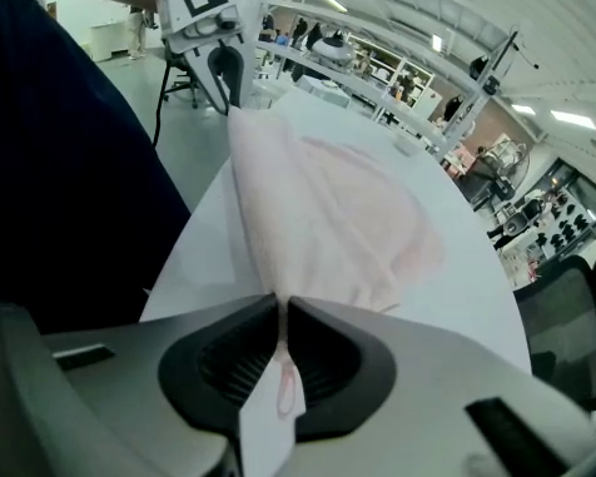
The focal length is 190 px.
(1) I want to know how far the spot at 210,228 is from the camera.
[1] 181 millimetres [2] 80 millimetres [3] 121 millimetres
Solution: 1
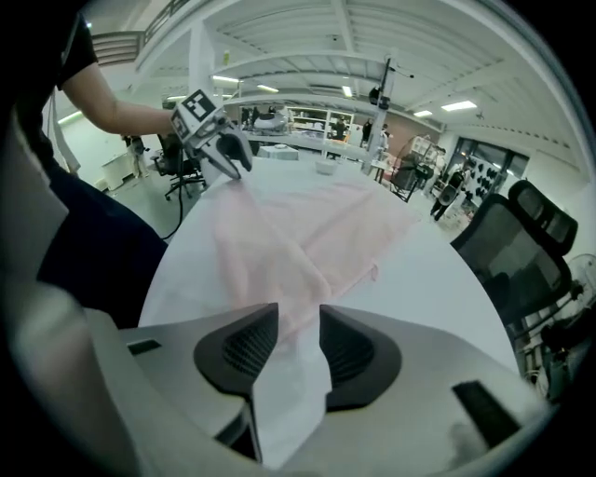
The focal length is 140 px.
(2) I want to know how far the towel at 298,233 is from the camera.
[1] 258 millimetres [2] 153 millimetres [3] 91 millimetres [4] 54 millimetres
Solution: 1
